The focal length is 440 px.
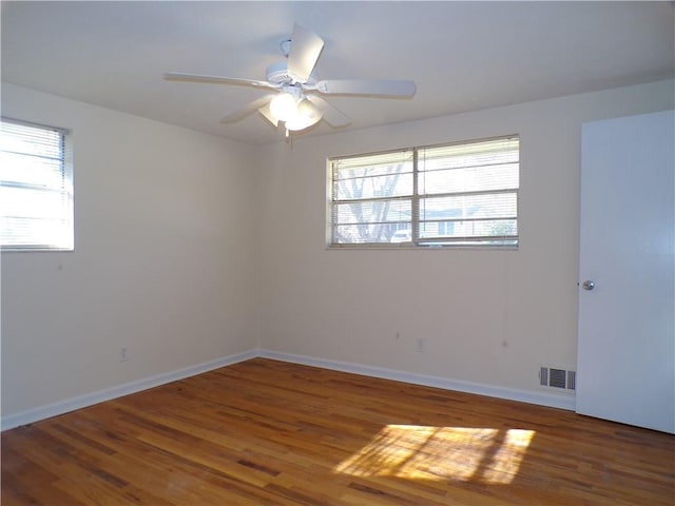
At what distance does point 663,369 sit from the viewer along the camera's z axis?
292 centimetres

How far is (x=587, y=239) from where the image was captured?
3.19 meters

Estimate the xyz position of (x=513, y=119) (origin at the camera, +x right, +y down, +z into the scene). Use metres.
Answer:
(1.44, -1.10, 3.59)

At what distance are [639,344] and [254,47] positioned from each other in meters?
3.16

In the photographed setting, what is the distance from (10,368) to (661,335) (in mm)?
4428

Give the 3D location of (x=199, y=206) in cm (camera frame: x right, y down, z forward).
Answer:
(-138, -47, 439)

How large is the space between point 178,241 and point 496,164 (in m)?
2.98

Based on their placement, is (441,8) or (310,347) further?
(310,347)

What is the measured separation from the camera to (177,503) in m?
2.12

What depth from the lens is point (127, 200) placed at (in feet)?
12.3

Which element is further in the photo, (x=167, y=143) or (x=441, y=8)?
(x=167, y=143)

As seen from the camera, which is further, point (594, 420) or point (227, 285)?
point (227, 285)

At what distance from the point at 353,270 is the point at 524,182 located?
5.77 feet

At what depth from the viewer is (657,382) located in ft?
9.64

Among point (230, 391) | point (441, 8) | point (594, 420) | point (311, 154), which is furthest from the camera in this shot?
point (311, 154)

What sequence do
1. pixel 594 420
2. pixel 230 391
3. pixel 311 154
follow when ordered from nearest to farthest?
pixel 594 420
pixel 230 391
pixel 311 154

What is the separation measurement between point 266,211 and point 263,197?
0.16 meters

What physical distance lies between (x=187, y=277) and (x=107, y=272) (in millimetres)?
802

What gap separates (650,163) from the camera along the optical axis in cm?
296

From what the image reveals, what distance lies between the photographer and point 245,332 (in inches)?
193

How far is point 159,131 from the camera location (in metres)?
4.00

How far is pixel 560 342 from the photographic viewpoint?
3402mm

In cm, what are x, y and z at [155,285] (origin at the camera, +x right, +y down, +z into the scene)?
(-166, 29, 399)
